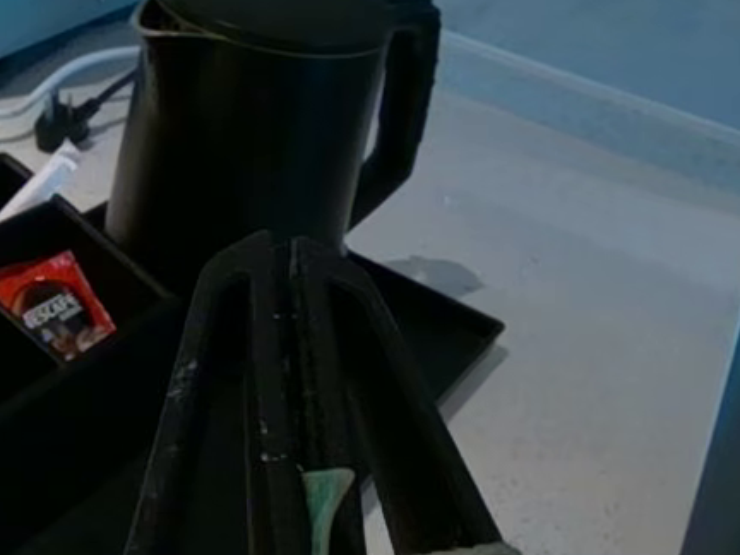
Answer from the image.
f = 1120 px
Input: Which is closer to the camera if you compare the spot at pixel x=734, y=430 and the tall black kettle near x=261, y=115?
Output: tall black kettle near x=261, y=115
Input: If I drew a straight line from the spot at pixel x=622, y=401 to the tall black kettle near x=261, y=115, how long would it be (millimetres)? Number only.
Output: 289
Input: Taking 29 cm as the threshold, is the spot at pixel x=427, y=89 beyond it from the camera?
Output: Yep.
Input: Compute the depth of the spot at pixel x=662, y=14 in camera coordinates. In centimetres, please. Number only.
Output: 94.6
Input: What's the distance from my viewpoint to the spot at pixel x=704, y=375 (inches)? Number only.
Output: 28.1
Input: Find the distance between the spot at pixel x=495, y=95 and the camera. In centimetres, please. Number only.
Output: 99.3
